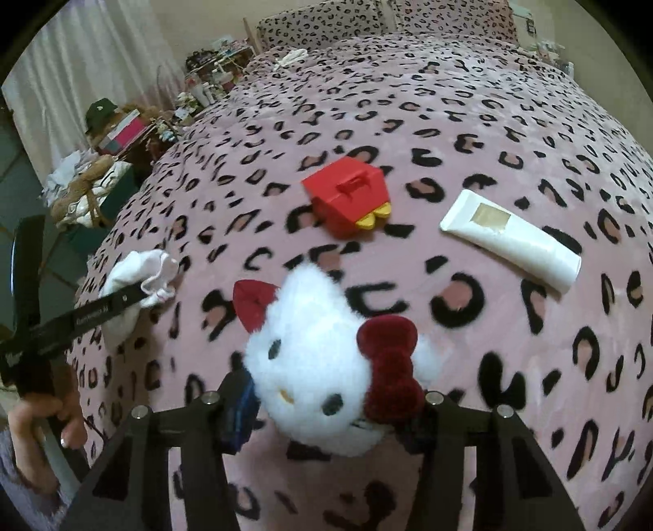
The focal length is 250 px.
[INFO] the blanket at (x=449, y=114) to the dark red bow at (x=388, y=360) depth separation: 17.3 centimetres.
[INFO] distance point (x=207, y=284) to point (x=284, y=272): 8.1 centimetres.
[INFO] the cloth at (x=142, y=265) / the blanket at (x=449, y=114) distance: 39.4 centimetres.
[INFO] nearer item, the cloth at (x=142, y=265) vs the white tube at (x=514, y=237): The white tube.
[INFO] the red toy box at (x=347, y=196) depth value: 16.9 centimetres.
[INFO] point (x=207, y=284) range from camera: 21.4 centimetres.
[INFO] point (x=419, y=185) depth from viewpoint: 19.3 centimetres.
